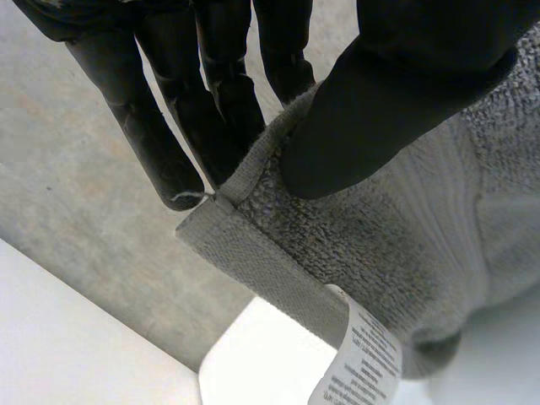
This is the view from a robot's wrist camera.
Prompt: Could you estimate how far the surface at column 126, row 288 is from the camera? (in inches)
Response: About 26.9 inches from the camera.

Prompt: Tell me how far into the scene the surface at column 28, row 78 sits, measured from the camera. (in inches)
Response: Close to 23.6 inches.

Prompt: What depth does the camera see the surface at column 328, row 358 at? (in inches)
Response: That's 18.2 inches.

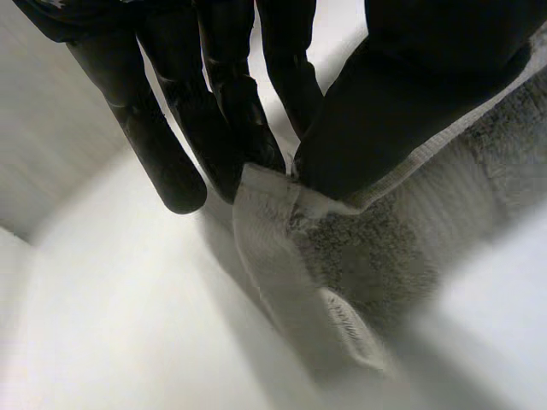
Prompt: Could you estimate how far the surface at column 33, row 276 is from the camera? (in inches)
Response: About 19.1 inches from the camera.

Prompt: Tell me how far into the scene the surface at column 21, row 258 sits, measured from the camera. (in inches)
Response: Close to 20.9 inches.

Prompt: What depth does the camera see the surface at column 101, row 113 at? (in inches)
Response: That's 22.9 inches.

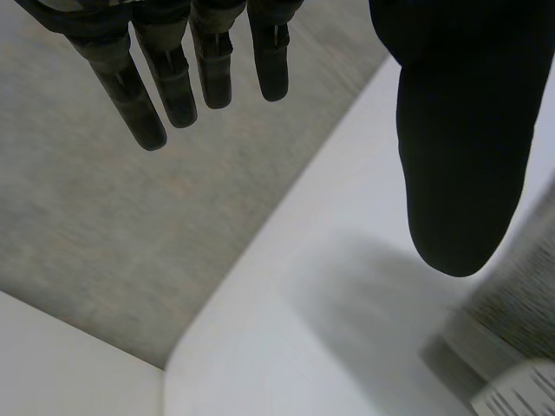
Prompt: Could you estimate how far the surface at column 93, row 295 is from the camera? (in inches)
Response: About 20.1 inches from the camera.

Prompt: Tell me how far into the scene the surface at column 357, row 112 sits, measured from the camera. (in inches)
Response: Close to 21.4 inches.

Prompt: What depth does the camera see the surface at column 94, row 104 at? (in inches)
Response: That's 18.5 inches.

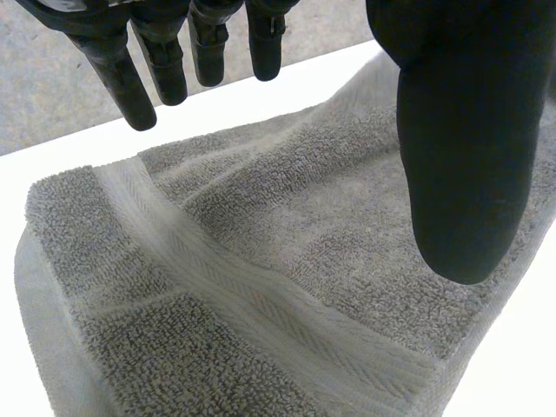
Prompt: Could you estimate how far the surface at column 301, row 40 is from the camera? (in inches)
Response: About 30.5 inches from the camera.

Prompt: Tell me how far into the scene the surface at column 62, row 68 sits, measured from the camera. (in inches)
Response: Close to 22.0 inches.

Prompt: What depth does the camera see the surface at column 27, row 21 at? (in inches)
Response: That's 20.3 inches.

